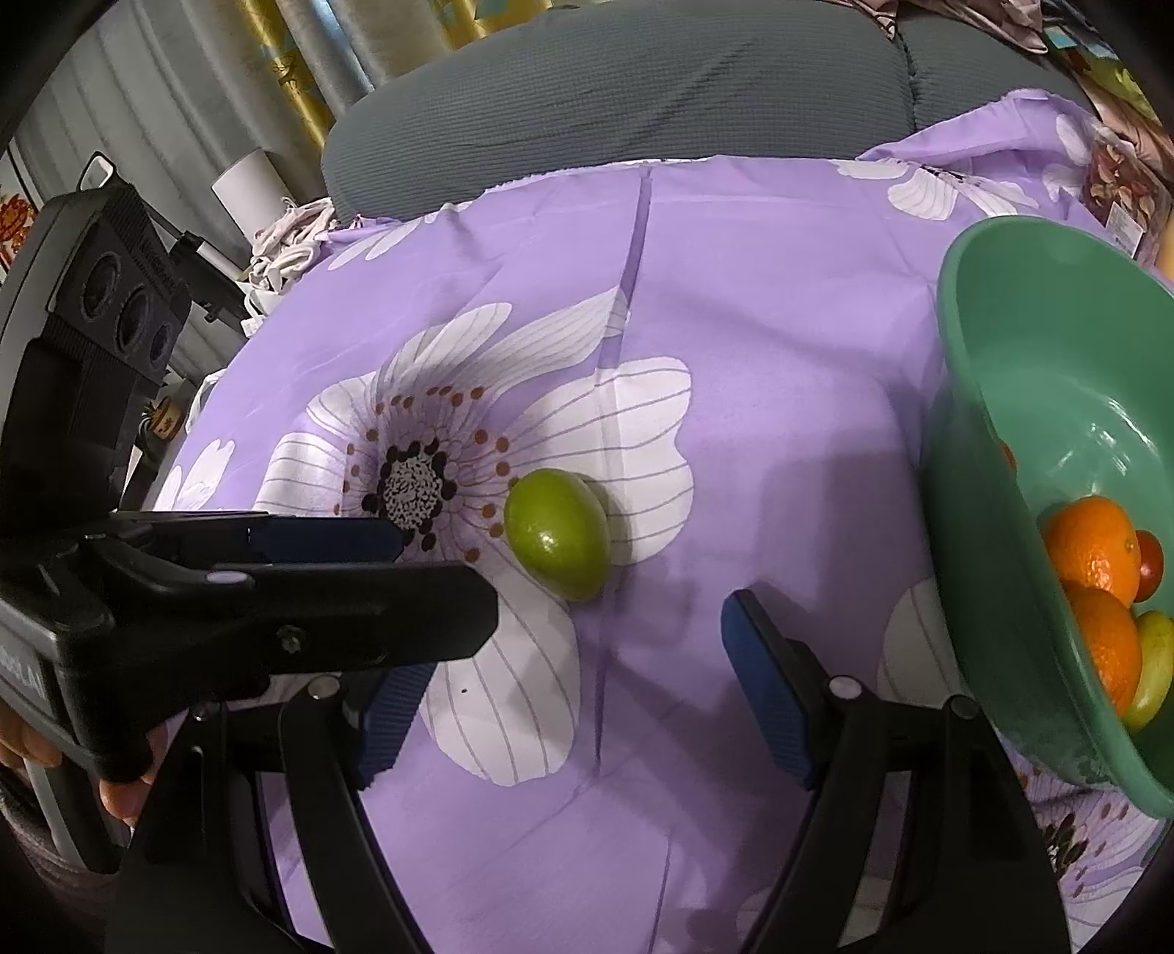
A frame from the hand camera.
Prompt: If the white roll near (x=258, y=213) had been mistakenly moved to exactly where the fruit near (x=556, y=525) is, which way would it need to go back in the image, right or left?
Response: Left.

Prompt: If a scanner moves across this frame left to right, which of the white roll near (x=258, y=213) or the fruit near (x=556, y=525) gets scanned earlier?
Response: The white roll.

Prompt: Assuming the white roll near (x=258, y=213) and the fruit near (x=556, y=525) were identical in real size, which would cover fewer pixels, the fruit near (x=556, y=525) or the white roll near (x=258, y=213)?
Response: The white roll.

